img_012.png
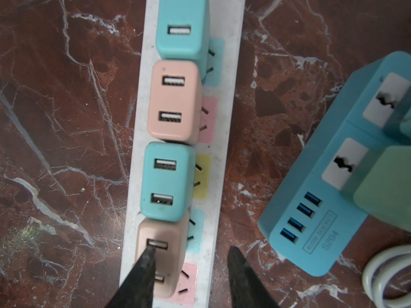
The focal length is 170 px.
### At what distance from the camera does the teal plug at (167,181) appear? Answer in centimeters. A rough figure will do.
9 cm

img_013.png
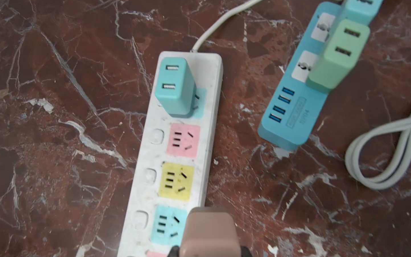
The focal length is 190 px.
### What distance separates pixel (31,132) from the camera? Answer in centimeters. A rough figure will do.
28 cm

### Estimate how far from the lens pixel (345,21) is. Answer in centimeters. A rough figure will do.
17 cm

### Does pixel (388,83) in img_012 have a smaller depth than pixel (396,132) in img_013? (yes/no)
yes

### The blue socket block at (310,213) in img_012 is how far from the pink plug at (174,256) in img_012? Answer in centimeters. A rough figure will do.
11 cm

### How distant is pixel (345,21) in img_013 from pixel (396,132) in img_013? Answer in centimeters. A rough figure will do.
13 cm

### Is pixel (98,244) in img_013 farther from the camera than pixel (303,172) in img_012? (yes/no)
yes

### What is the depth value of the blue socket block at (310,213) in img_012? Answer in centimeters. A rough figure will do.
14 cm

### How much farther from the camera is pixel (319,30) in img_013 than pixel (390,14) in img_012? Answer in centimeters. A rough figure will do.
6 cm

